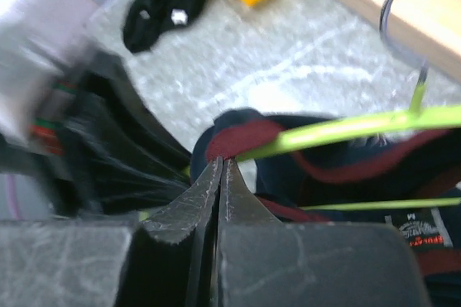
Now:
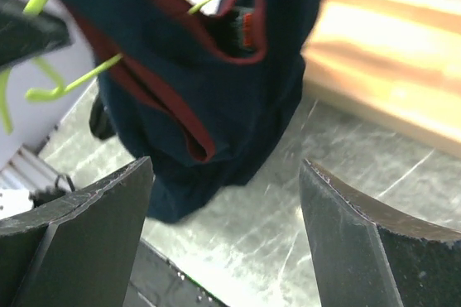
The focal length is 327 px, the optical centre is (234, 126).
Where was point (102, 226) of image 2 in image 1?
on the gripper
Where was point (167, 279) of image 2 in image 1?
hidden
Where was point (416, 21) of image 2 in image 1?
out of view
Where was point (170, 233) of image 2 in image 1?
hidden
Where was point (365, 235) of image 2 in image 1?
on the gripper
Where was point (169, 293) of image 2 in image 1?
hidden
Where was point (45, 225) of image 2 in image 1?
on the gripper
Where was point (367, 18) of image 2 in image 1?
out of view
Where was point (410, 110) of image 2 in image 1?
out of view
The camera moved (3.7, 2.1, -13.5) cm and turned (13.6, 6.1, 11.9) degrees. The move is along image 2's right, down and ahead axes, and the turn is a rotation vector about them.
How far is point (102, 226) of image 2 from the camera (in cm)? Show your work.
In image 1: it moves with the camera, so can't triangulate
Depth ≈ 9.7 cm
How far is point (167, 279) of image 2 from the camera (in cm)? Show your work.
In image 1: hidden, so can't triangulate
Depth ≈ 52.4 cm
